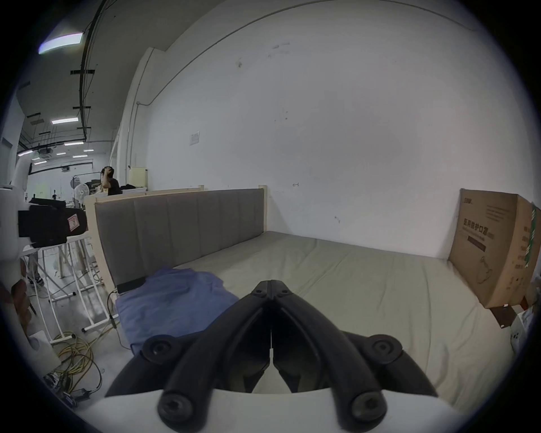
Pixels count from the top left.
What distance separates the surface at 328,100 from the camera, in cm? around 92.5 centimeters
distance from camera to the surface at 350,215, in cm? around 101.8 centimeters
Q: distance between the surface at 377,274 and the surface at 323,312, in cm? around 39.2 centimeters
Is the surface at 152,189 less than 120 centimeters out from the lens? nope
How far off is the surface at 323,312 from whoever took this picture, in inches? around 17.3 inches
